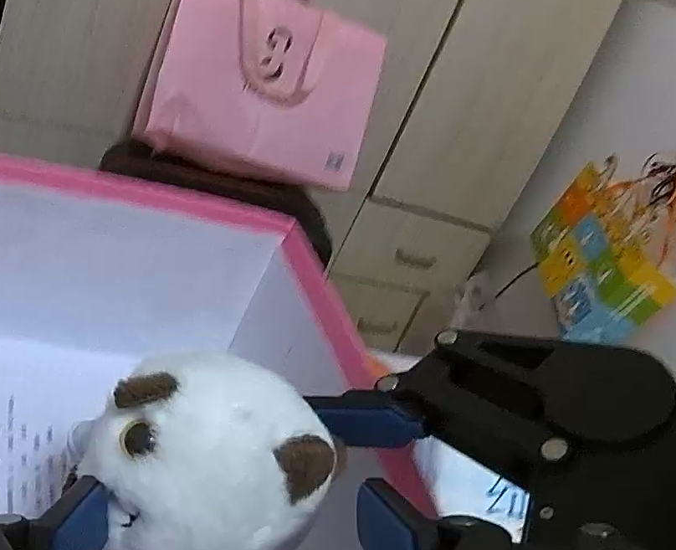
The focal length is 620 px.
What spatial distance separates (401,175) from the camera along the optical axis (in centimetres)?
117.0

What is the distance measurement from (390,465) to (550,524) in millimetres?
94

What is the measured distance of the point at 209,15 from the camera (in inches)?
31.56

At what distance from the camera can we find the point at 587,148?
116.4 centimetres

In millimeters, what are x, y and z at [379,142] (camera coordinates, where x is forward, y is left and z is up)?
(1108, -78, 237)

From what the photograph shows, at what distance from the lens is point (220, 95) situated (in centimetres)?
82.6

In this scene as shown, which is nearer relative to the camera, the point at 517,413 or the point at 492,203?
the point at 517,413

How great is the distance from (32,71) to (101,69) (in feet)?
0.35

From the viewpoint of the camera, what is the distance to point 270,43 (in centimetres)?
84.3

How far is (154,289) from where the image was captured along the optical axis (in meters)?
0.31

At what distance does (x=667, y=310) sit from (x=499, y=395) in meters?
0.88

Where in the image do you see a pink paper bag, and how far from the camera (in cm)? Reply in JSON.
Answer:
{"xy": [264, 87], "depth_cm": 84.9}

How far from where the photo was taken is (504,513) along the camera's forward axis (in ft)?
1.08

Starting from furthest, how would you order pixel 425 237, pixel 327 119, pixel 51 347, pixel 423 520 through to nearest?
pixel 425 237
pixel 327 119
pixel 51 347
pixel 423 520

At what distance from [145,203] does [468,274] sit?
117.6cm

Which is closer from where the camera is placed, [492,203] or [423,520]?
[423,520]

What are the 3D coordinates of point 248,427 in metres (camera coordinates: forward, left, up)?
(0.142, 0.021, -0.035)

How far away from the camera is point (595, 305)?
3.037 feet
